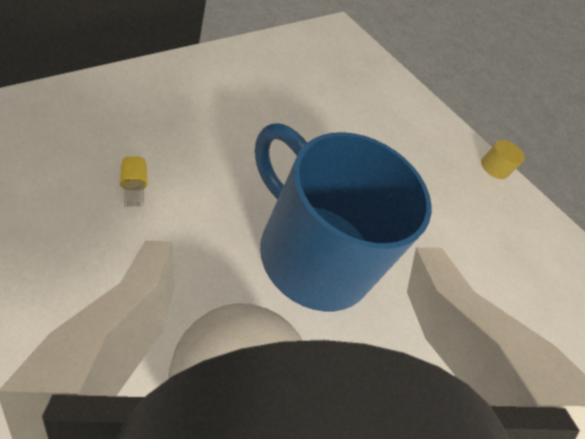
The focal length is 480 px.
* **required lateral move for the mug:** right
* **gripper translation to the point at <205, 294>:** 1.7 inches to the left, 3.5 inches down, 3.8 inches forward
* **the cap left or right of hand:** right
